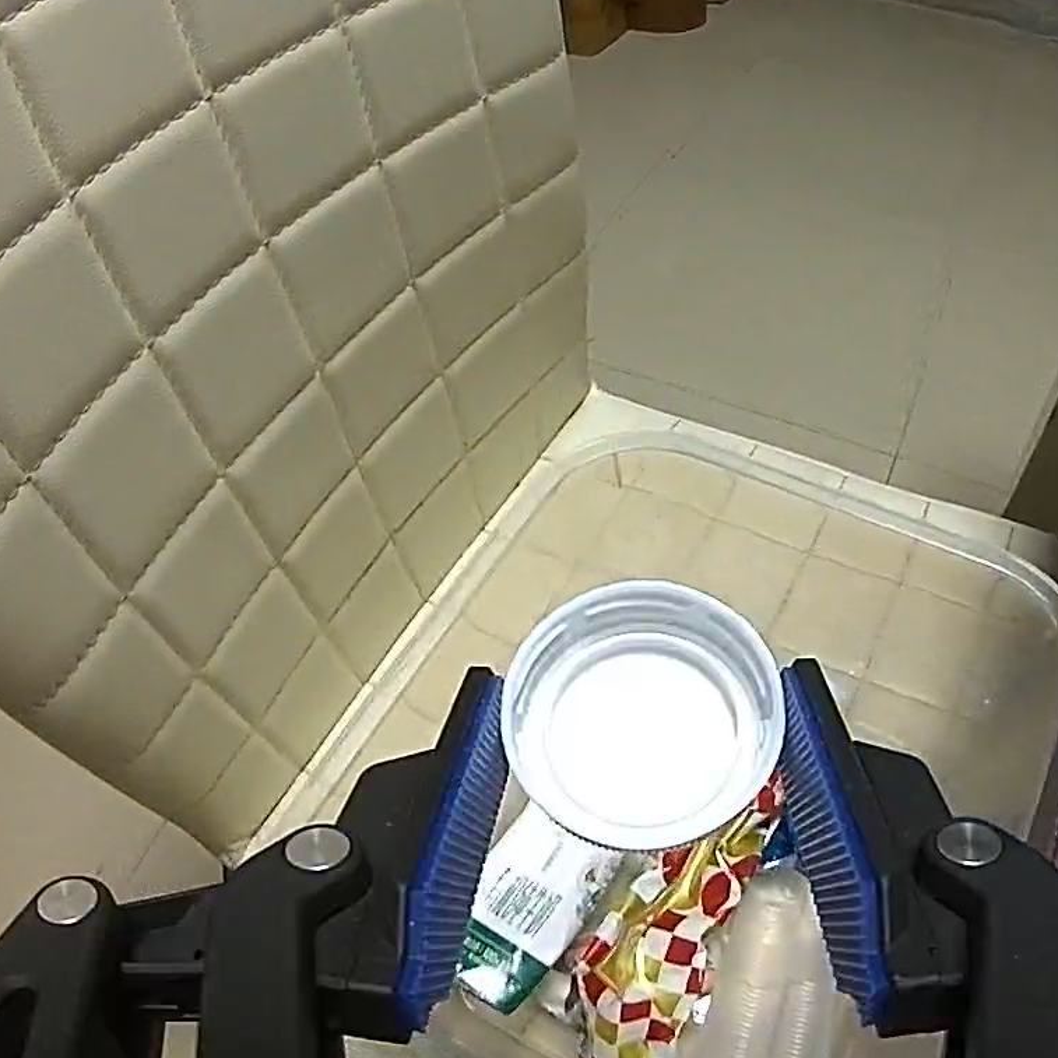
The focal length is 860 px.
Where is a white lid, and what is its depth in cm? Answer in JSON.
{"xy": [645, 693], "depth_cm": 12.8}
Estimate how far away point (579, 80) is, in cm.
187.8
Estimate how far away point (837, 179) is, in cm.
158.1
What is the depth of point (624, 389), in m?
1.241
